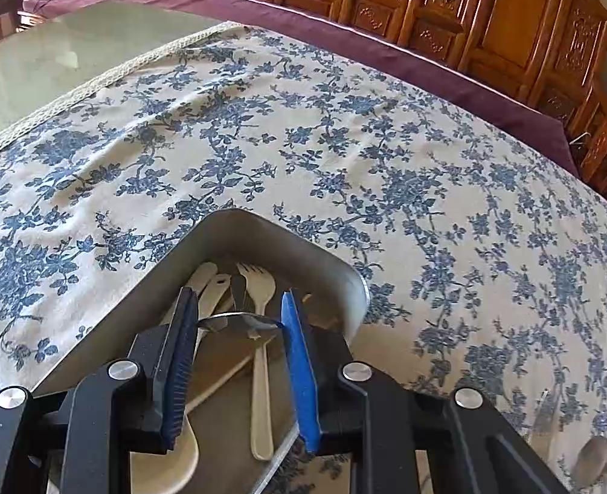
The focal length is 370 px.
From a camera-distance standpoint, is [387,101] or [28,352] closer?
[28,352]

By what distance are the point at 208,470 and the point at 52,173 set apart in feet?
1.002

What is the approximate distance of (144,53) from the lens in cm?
49.2

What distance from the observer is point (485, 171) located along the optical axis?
461 mm

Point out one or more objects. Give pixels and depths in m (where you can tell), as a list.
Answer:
- cream fork [260,346]: 0.247 m
- glass-topped table [11,74]
- metal spoon [242,319]

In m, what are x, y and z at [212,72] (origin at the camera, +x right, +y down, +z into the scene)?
(-0.125, -0.250, 0.480)

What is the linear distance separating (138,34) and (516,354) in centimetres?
72.8

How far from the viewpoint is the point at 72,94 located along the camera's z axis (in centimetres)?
38.8

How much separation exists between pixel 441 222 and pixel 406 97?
0.276 metres

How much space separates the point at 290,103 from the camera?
0.461m

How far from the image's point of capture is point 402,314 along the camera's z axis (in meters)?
0.294

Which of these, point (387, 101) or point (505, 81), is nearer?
point (387, 101)

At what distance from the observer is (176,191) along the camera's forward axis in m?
0.322

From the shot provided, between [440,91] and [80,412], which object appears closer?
[80,412]

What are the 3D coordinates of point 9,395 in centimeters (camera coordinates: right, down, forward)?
(-6.2, 3.5, 5.8)

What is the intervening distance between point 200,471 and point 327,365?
0.526 feet

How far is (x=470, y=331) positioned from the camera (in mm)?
295

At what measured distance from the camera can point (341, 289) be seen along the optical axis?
0.254m
